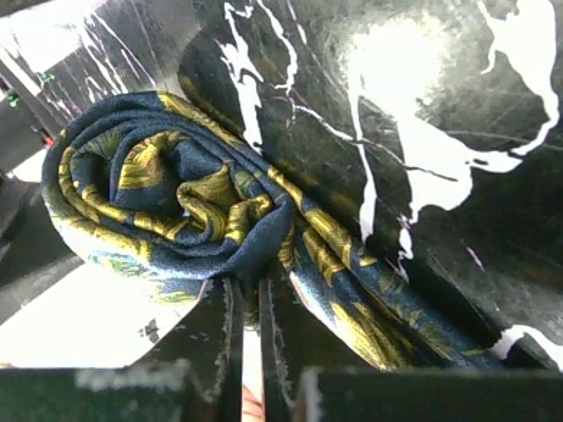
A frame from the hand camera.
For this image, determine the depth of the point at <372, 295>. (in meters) 0.117 m
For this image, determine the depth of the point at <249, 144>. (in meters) 0.139 m
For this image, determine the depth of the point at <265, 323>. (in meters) 0.098 m
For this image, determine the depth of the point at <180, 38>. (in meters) 0.127 m
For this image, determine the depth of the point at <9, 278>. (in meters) 0.188 m
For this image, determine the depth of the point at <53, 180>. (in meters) 0.143 m
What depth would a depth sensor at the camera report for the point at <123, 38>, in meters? 0.163 m
